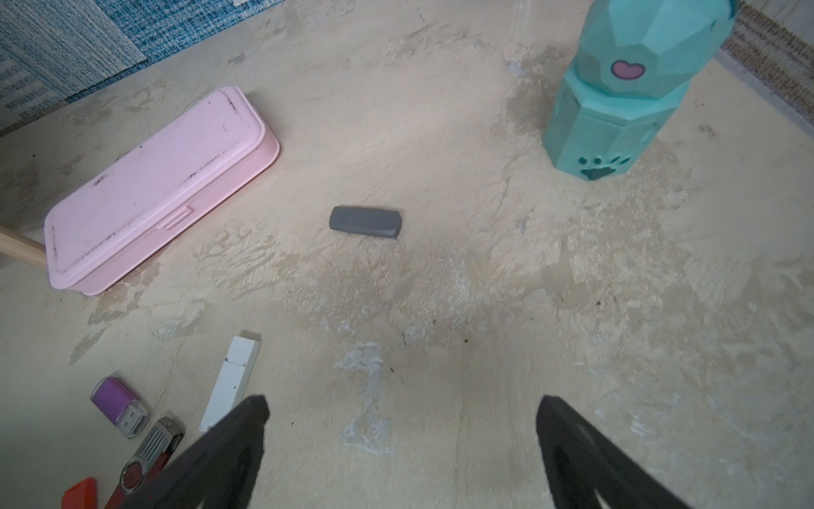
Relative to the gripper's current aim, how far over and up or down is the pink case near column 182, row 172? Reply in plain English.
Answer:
Depth aside, aligning with the pink case needs a move of 7.3 inches to the left and 1.5 inches up.
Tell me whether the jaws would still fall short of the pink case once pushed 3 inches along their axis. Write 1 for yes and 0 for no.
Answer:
1
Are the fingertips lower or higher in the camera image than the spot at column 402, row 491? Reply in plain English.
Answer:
In the camera image, the fingertips appear higher than the spot at column 402, row 491.
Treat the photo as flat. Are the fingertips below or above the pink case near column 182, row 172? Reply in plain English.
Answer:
The fingertips appear below the pink case near column 182, row 172 in the photo.
